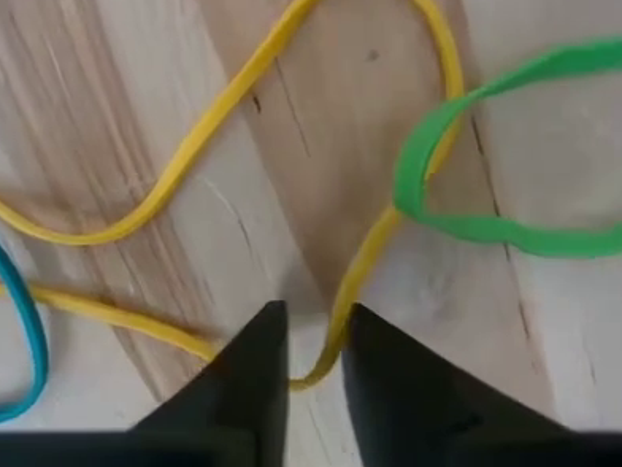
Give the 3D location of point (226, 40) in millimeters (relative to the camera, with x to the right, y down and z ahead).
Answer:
(-15, -33, 87)

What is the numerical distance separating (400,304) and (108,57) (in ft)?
0.246

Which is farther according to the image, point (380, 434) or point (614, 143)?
point (614, 143)

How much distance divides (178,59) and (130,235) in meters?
0.035

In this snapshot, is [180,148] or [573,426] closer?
[180,148]

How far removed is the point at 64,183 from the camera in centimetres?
9.2

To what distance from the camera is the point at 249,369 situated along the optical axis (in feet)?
0.241

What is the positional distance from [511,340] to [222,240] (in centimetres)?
6.9

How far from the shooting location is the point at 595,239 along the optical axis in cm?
11.1

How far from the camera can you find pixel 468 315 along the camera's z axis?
0.115 metres

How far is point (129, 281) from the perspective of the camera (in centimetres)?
10.1

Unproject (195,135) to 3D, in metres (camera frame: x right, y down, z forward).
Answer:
(-0.021, -0.018, 0.092)

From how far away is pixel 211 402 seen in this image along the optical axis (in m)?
0.063

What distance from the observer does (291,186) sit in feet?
0.324

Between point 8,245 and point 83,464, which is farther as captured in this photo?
point 8,245

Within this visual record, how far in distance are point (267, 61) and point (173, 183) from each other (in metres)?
0.028

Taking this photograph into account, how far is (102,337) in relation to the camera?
0.105 metres
